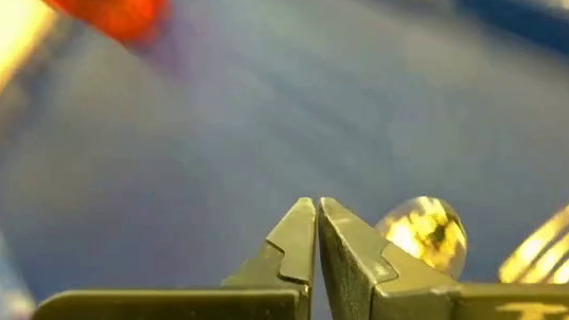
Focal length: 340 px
Q1. What's the z-distance of the surface at 230,121 from the camera? A rough figure will do. Reply in plain English.
A1. I'd estimate 28 centimetres.

Q2. As seen in the photo, which lies farther from the camera: the surface at 535,73 or the surface at 4,165? Reply in plain English.
A2. The surface at 4,165 is more distant.

Q3. What's the distance from my viewpoint to the fork at 567,240? A rough figure will do. Reply in plain English.
A3. 18 centimetres, roughly.

Q4. How far from the spoon at 424,235 is the fork at 567,240? A rough figure will do. Reply in plain English.
A4. Best guess: 7 centimetres.

Q5. Quick one: depth of the spoon at 424,235? A rough figure will do. Reply in plain English.
A5. That's 20 centimetres.

Q6. Checking: how far is the surface at 113,100 from my camera right now? A rough figure will do. Reply in plain English.
A6. The camera is 33 centimetres from the surface at 113,100.

